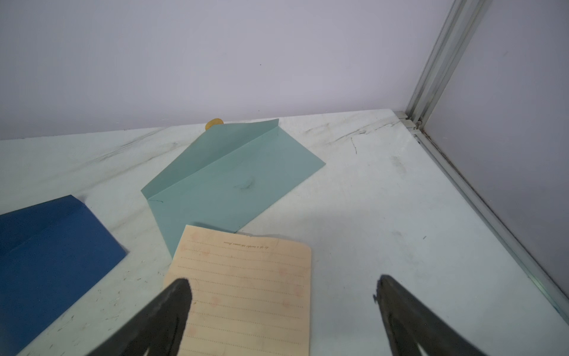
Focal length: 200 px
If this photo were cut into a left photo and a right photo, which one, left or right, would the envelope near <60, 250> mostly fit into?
left
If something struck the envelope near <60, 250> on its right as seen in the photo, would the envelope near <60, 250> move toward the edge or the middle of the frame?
the edge
